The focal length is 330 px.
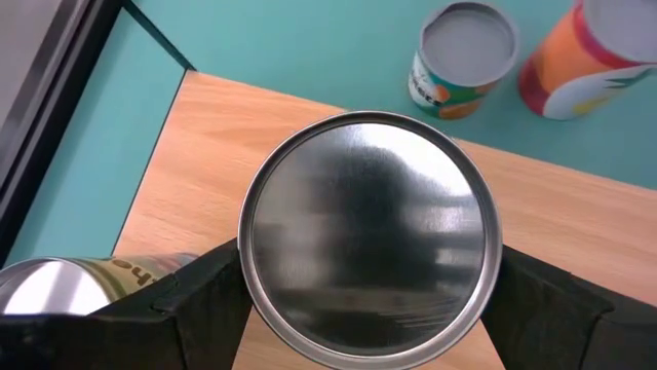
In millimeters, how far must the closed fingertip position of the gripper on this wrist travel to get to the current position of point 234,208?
134

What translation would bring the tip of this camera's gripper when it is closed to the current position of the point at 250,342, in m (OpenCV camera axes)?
(-0.060, 0.076, 0.094)

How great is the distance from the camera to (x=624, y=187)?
0.200m

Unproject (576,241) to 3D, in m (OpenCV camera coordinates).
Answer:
(0.147, 0.032, 0.198)

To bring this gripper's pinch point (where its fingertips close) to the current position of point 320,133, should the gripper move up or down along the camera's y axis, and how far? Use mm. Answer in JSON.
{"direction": "up", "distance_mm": 33}

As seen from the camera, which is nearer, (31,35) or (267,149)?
(267,149)

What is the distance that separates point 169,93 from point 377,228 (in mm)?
273

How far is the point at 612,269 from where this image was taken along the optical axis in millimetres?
193

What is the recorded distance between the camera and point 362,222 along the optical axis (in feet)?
0.276

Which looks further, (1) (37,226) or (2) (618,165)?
(1) (37,226)

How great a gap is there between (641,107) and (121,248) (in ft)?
1.284

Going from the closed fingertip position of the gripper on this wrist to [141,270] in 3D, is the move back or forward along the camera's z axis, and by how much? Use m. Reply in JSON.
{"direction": "forward", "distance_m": 0.037}

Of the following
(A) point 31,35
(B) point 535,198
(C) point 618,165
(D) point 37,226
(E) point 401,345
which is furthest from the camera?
(A) point 31,35

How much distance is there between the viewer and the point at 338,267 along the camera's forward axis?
0.272ft

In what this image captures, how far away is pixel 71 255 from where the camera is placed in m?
0.269

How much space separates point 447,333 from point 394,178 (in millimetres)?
39

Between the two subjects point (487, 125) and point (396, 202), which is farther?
point (487, 125)

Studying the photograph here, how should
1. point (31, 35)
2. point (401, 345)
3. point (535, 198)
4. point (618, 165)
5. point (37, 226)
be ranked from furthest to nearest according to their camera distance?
point (31, 35) > point (37, 226) > point (618, 165) > point (535, 198) > point (401, 345)

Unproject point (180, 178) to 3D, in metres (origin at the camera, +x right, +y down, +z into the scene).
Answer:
(-0.104, -0.007, 0.228)

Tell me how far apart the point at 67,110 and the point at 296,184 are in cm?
30.9

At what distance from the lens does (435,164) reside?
0.085 metres

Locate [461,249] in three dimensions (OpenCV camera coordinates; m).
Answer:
(0.032, 0.015, 0.081)

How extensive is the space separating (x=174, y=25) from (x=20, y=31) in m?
0.150

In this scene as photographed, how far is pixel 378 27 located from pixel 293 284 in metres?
0.262

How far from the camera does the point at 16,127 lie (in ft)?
0.920

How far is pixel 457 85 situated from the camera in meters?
0.212

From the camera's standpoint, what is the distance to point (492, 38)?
0.216 m
